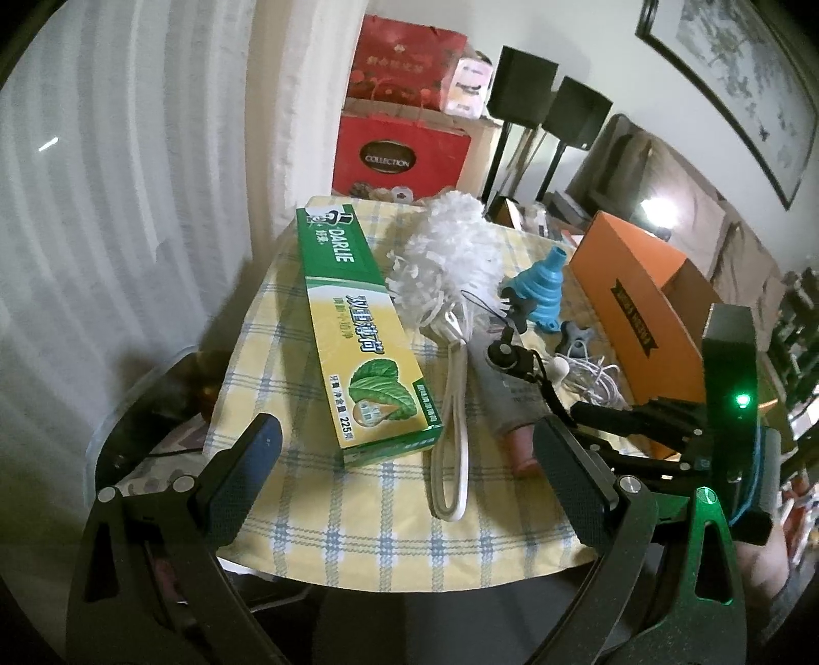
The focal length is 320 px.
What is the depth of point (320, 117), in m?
0.39
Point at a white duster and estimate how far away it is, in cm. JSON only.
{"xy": [451, 251], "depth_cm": 23.7}
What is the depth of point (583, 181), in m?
1.01
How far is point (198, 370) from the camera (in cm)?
41.9
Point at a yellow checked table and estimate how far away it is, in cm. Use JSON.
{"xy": [388, 532], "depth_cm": 15.1}
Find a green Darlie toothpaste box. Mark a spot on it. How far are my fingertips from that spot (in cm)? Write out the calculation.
Where the fingertips would meet: pixel (406, 412), depth ≈ 13.1 cm
Green Darlie toothpaste box: pixel (358, 328), depth ≈ 19.1 cm
Forward = object depth - fingertip depth = 19.1 - 13.1 = 6.0 cm
Right of the fingertips ≈ -2.9 cm
Down from the fingertips ≈ -3.6 cm
Distance = √(forward² + right² + down²) = √(6.0² + (-2.9)² + (-3.6)²) = 7.6 cm
